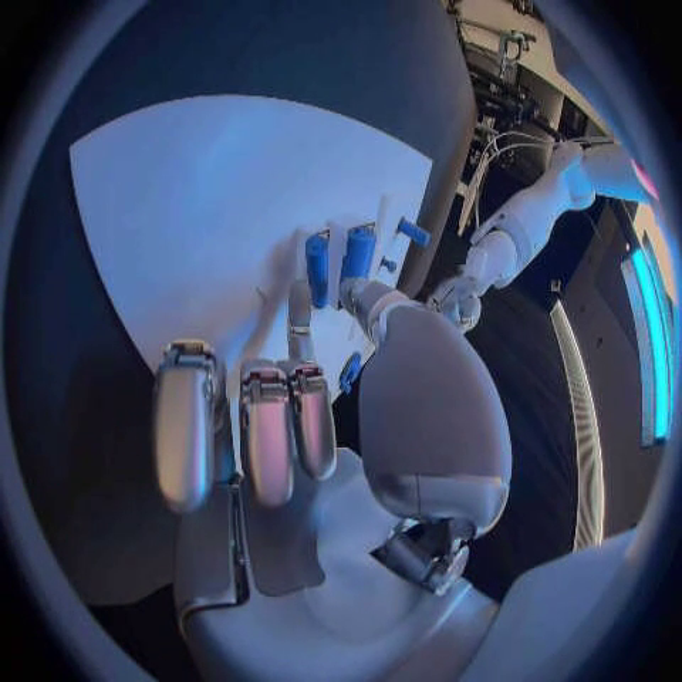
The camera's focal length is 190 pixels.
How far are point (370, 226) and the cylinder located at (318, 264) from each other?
6.8cm
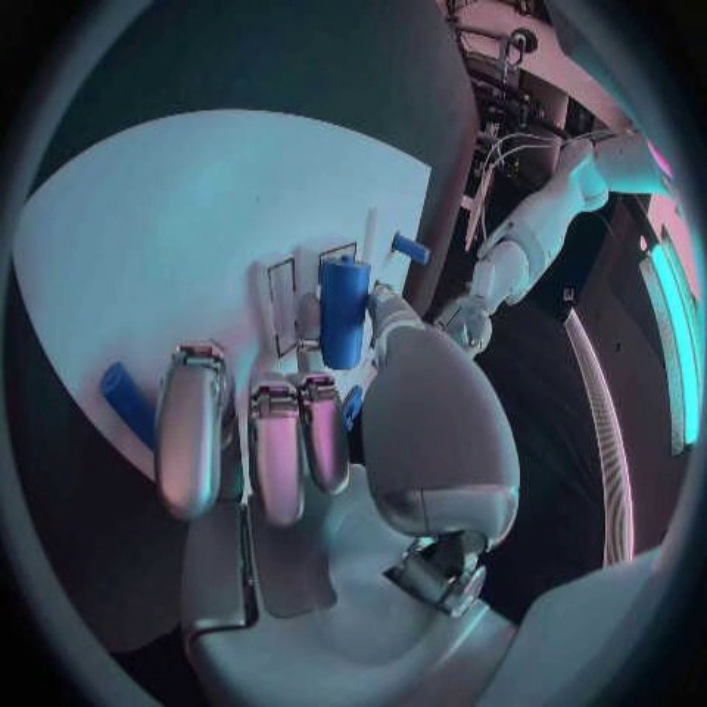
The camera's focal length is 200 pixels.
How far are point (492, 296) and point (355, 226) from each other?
27.6cm
